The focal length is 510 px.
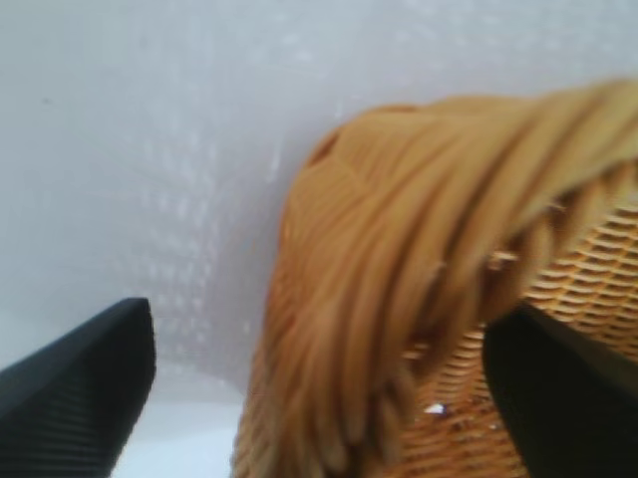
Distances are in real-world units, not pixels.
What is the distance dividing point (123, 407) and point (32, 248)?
64 millimetres

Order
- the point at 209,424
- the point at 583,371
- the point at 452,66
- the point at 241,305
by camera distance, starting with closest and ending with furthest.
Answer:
the point at 583,371, the point at 452,66, the point at 241,305, the point at 209,424

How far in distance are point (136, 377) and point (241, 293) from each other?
0.067m

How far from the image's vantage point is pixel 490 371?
12.1 centimetres

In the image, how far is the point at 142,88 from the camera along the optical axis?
0.134 meters

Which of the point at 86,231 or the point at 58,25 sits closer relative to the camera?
the point at 58,25

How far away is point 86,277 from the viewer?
15.6cm

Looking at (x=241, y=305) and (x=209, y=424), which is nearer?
(x=241, y=305)

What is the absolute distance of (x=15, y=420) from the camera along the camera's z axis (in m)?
0.071

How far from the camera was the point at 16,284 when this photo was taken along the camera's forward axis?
149 mm

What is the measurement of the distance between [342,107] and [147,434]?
0.465 ft

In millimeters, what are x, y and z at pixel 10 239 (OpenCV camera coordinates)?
(-86, 4, 142)

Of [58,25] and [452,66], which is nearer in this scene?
[58,25]

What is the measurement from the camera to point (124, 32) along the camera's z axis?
12.6 cm

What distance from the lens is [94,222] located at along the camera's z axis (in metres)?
0.148

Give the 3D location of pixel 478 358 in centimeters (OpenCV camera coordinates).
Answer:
(6.0, 5.3, 20.4)

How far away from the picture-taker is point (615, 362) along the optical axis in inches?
3.42

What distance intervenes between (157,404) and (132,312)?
0.096 m

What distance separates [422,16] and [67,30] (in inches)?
3.44

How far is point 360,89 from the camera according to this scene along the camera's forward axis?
148mm

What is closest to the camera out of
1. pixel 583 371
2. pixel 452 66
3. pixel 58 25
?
pixel 583 371

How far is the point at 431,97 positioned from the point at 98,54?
0.089 meters

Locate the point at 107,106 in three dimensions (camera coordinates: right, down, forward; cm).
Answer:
(-5.6, -3.1, 13.3)
